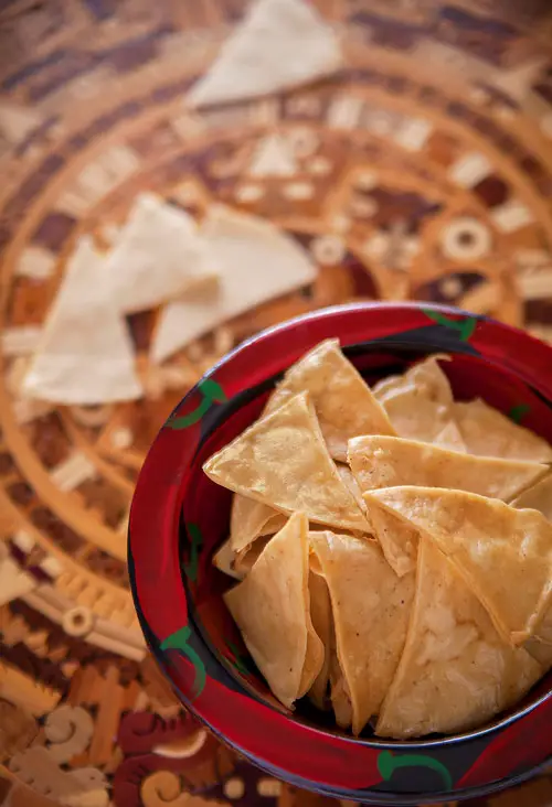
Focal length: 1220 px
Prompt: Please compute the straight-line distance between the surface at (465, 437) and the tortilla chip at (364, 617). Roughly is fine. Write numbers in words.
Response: eighty-five millimetres

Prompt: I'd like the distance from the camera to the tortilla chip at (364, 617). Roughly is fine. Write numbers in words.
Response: three hundred ninety-six millimetres

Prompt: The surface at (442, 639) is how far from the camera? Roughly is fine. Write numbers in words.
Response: three hundred ninety-one millimetres

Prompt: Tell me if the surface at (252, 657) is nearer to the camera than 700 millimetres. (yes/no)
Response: yes

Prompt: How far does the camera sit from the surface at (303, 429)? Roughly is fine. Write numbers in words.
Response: four hundred twenty-one millimetres

